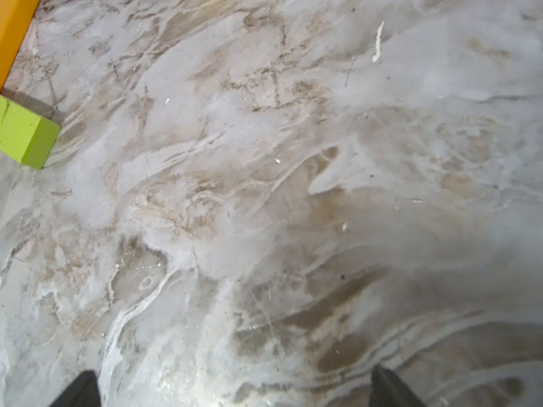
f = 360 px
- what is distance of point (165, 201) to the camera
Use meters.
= 0.182
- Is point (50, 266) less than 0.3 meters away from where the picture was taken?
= yes
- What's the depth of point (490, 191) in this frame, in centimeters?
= 13.5
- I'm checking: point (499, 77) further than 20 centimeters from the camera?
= no
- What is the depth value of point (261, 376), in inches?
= 5.9
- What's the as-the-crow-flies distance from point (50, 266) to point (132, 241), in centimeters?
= 6.0
